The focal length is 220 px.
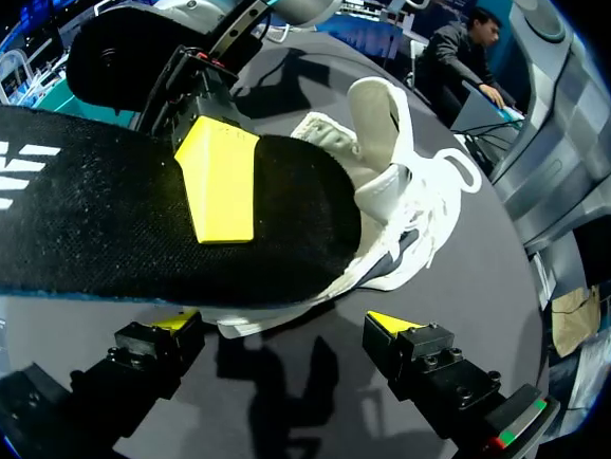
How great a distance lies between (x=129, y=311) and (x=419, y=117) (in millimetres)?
533

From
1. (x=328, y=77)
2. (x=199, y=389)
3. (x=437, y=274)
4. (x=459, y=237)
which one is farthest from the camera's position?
(x=328, y=77)

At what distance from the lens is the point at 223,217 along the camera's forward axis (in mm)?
62

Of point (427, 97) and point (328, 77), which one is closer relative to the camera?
point (328, 77)

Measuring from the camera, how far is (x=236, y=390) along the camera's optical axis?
0.478 ft

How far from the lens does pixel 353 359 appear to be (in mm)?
169

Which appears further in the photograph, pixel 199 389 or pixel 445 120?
pixel 445 120

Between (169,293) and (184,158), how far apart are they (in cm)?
4.2

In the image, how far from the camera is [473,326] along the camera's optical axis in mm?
187

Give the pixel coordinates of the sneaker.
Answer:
(412, 199)

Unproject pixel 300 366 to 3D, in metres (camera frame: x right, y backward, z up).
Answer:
(-0.003, -0.163, -0.114)

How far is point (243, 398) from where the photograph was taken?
0.14 metres

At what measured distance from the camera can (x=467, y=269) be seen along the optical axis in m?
0.22

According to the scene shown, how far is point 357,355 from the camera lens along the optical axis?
0.17 metres

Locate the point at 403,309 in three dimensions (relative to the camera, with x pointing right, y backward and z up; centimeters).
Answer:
(9.6, -19.3, -7.6)

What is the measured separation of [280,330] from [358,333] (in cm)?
6.9

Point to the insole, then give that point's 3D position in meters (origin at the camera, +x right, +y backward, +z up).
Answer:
[121, 220], at (-0.046, -0.042, 0.003)

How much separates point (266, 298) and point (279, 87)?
15.81 inches

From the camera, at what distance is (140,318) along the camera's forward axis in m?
0.16
